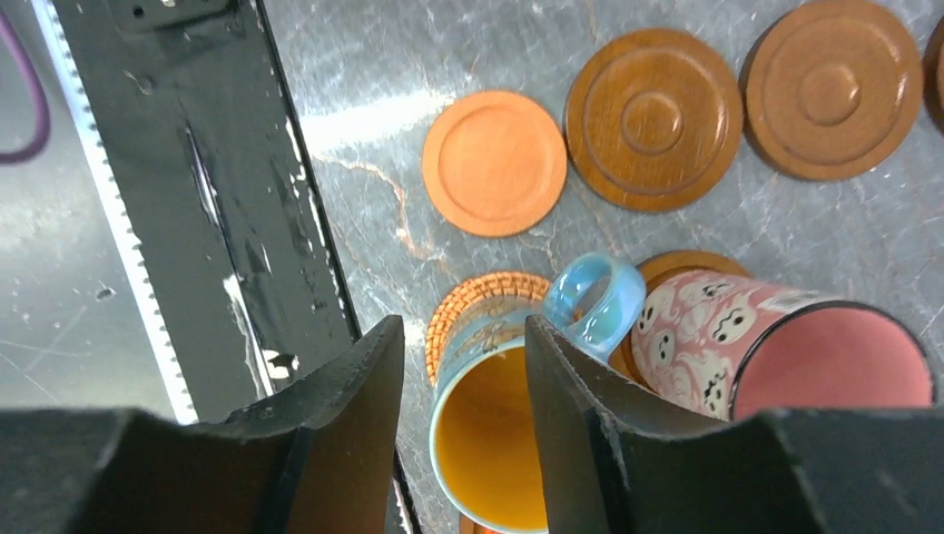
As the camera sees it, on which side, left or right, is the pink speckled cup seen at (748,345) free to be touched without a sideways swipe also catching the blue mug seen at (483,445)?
right
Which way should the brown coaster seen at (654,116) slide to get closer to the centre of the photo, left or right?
left
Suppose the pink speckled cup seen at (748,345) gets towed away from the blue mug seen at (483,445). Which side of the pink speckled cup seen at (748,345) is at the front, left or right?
right
